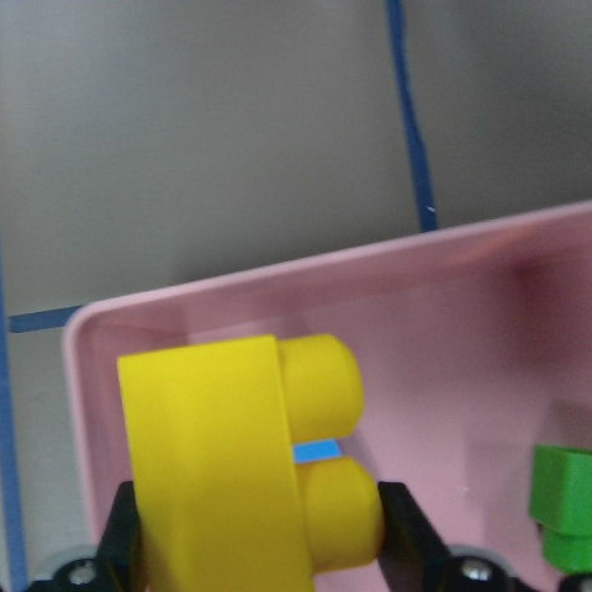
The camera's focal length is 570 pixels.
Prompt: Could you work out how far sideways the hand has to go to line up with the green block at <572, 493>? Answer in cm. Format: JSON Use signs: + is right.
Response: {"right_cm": 14.6}

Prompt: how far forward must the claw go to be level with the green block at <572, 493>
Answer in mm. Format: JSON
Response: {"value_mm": 97}

